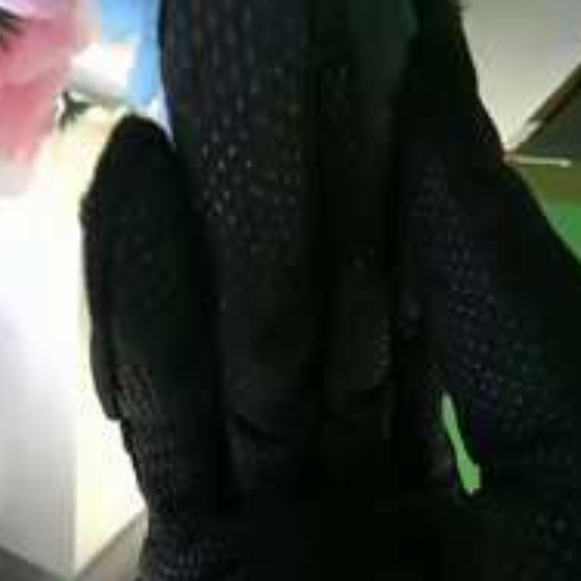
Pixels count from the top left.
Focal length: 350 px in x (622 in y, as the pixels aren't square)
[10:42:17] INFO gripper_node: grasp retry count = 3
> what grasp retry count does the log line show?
3 retries
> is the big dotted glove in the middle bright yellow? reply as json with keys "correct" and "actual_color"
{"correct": false, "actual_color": "black"}
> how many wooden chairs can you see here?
there are zero wooden chairs in view.
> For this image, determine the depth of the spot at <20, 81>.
4.3 inches
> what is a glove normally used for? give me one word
protection
